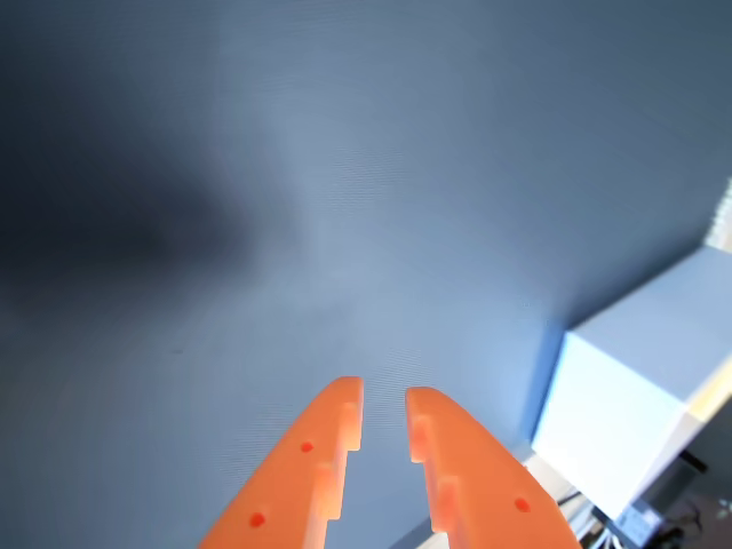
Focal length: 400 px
**Which lies at a shorter distance from the camera: point (587, 331) or point (196, 531)?
[A] point (587, 331)
[B] point (196, 531)**
[B]

**How distant is point (587, 331) from point (196, 531)?
[A] 14.8 cm
[B] 32.3 cm**
[B]

**What is the distance between the camera and point (403, 382)?
[A] 24.5 cm
[B] 11.6 cm**
[A]

**Point (26, 161) and point (366, 530): how much farther off is the second one?
[A] 21.0 cm
[B] 31.0 cm**
[A]

